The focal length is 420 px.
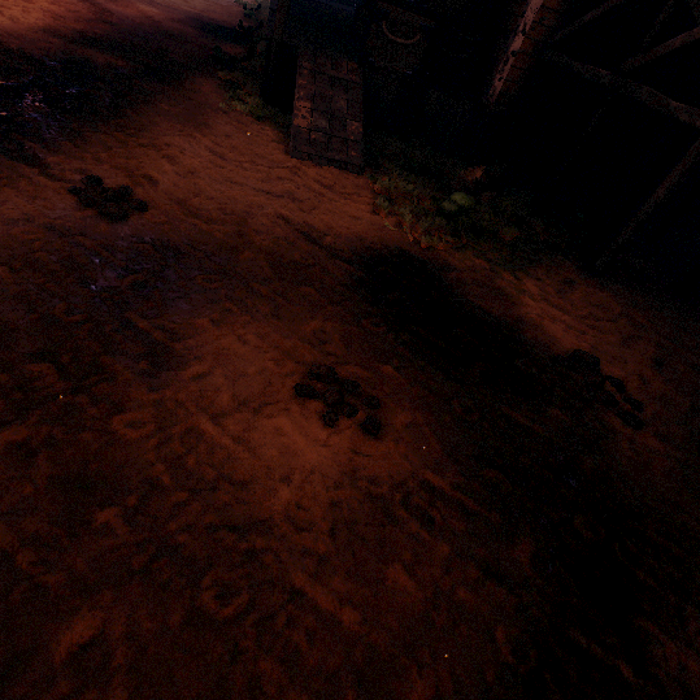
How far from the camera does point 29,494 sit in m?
1.86

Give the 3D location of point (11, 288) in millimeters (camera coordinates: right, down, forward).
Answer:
(-2228, -405, 2578)

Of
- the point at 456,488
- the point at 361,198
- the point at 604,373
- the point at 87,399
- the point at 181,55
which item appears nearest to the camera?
the point at 87,399

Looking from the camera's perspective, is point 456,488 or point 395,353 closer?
point 456,488

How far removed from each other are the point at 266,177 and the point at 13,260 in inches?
116

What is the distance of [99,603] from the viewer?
1688 mm

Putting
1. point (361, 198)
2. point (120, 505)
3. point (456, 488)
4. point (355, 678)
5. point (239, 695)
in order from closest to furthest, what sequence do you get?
point (239, 695) → point (355, 678) → point (120, 505) → point (456, 488) → point (361, 198)

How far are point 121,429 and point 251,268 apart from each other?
181 cm

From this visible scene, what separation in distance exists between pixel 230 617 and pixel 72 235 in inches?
117

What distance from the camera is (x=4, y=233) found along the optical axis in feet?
9.61

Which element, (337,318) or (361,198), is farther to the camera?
(361,198)

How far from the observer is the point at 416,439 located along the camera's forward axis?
279cm

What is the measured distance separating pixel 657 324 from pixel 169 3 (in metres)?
14.3

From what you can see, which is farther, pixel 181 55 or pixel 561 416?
pixel 181 55

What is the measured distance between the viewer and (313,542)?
2126mm

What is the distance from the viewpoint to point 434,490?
258 cm

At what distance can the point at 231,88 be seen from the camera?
6.93 meters

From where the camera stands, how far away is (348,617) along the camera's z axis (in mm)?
1944

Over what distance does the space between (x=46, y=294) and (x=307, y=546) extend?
2.34 m

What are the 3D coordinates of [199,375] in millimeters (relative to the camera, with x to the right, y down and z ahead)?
(-963, 158, 2603)

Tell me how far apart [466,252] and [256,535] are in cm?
406

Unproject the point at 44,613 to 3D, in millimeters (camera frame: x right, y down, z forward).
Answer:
(-1191, 1020, 1616)

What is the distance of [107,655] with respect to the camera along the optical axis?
160 cm
